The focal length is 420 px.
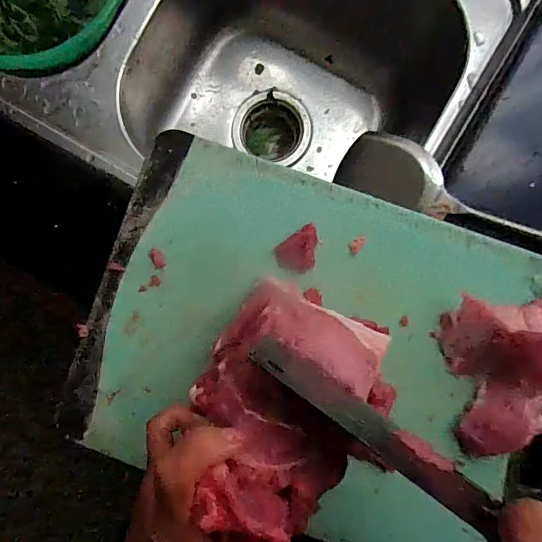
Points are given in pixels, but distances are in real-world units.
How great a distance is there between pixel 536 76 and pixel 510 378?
0.27 meters

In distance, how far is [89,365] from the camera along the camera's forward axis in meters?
0.36

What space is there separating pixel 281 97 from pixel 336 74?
8.1cm

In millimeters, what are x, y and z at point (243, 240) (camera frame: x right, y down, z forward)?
(-28, -28, 389)

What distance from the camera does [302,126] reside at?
0.61 m

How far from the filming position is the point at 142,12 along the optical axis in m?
0.42

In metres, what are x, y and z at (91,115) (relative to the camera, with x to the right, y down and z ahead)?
(-0.186, -0.159, 0.410)

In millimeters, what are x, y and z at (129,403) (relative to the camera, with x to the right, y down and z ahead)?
(-130, 121, 361)

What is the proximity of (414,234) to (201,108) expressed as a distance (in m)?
0.36

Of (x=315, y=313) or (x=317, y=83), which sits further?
(x=317, y=83)

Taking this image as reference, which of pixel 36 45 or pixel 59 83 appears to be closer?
pixel 59 83

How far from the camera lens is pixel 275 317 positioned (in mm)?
307

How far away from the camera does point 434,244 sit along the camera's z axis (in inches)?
15.73

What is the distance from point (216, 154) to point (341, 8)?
0.34 meters

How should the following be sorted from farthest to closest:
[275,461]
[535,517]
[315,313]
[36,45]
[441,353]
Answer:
1. [36,45]
2. [441,353]
3. [315,313]
4. [275,461]
5. [535,517]

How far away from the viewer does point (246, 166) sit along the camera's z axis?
378mm

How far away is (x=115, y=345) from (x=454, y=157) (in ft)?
1.18

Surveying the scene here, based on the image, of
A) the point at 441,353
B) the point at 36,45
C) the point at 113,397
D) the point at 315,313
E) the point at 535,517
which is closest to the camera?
the point at 535,517

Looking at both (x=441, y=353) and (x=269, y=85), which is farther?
(x=269, y=85)

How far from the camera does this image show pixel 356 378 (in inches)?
11.70

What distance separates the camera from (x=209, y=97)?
59.4 cm

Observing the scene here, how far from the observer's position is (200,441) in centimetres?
20.8
